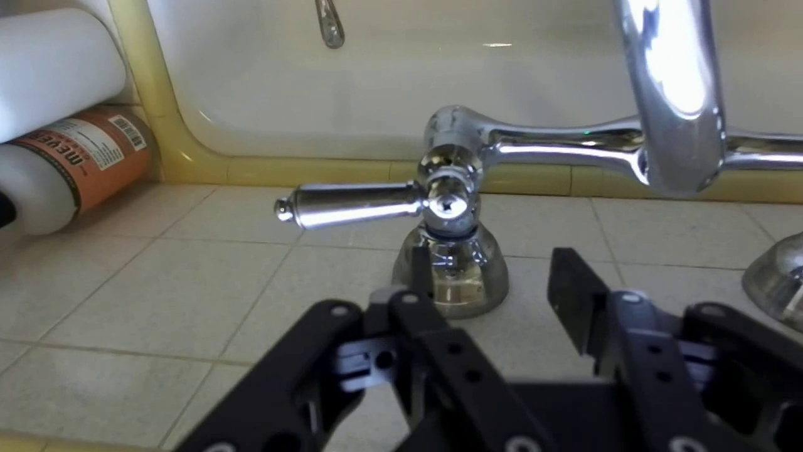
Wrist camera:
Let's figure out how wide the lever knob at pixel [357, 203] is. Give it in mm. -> 16mm
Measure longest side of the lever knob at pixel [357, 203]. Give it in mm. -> 63mm
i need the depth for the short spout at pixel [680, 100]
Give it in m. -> 0.160m
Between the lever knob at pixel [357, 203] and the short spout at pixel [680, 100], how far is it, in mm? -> 123mm
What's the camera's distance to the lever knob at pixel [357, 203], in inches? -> 7.3in
